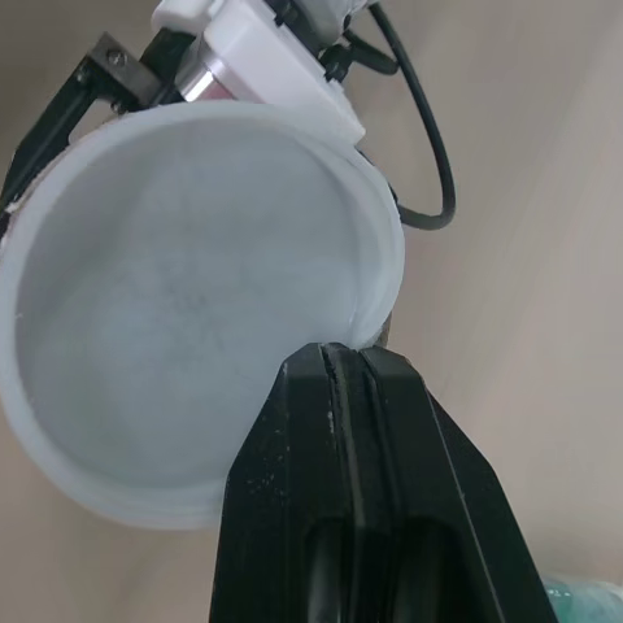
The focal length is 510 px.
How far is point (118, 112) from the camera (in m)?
0.158
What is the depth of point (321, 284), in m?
0.106
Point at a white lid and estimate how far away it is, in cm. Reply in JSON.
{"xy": [207, 239], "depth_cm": 10.2}
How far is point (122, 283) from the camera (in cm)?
9.8
